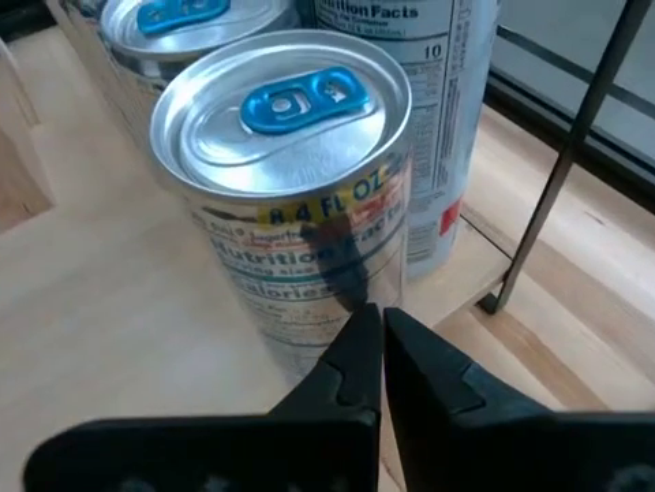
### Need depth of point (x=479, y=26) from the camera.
118 millimeters

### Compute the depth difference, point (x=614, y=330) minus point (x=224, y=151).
143 millimeters

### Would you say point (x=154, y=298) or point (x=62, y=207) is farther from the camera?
point (x=62, y=207)

